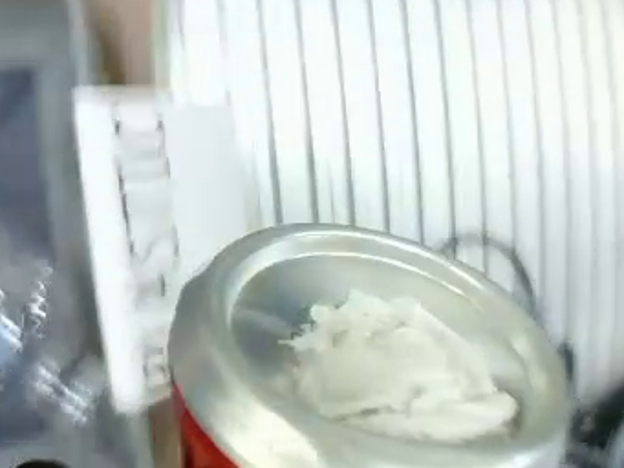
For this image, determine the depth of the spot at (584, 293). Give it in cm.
60 centimeters
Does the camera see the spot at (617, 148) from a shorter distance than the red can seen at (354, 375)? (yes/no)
no
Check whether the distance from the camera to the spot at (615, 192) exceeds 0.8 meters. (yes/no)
no
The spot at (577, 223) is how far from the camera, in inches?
23 inches
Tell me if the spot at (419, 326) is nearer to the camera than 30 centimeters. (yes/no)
yes
